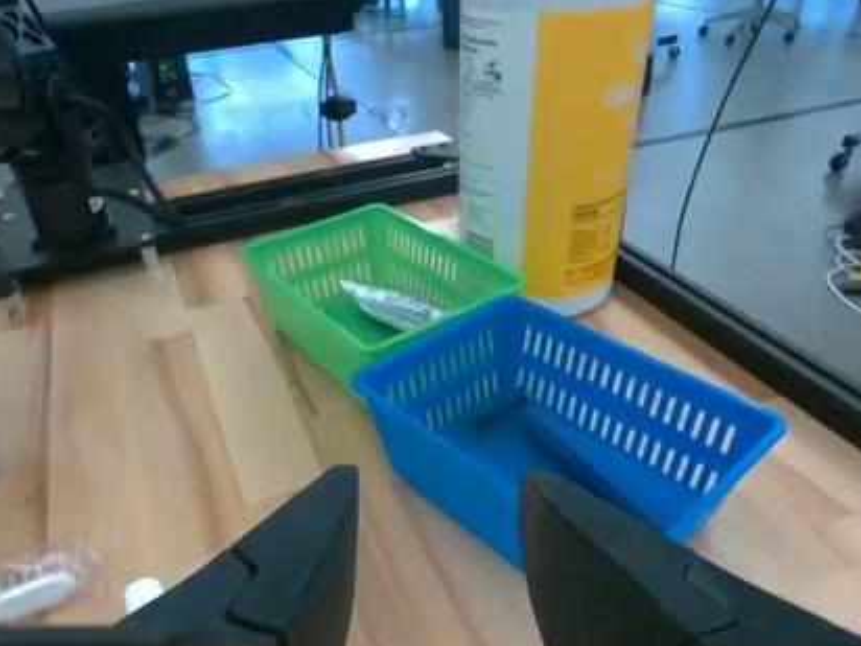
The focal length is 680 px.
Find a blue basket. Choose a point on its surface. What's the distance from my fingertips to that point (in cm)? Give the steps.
Where the fingertips would meet: pixel (453, 492), depth: about 10.9 cm
Blue basket: pixel (571, 435), depth: about 35.3 cm
Forward = object depth - fingertip depth = 35.3 - 10.9 = 24.4 cm
Right of the fingertips: about 8.5 cm
Down from the fingertips: about 1.2 cm
Straight-line distance = sqrt(forward^2 + right^2 + down^2) = sqrt(24.4^2 + 8.5^2 + 1.2^2) = 25.9 cm
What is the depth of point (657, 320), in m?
0.440
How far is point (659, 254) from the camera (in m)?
2.217
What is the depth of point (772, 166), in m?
2.778
